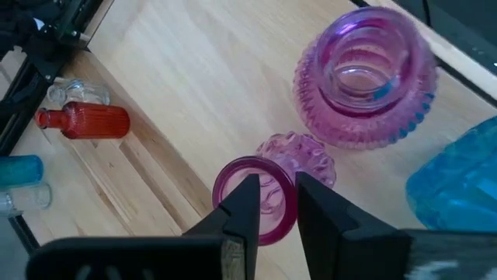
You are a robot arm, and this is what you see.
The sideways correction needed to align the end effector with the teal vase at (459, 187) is 7 cm right.
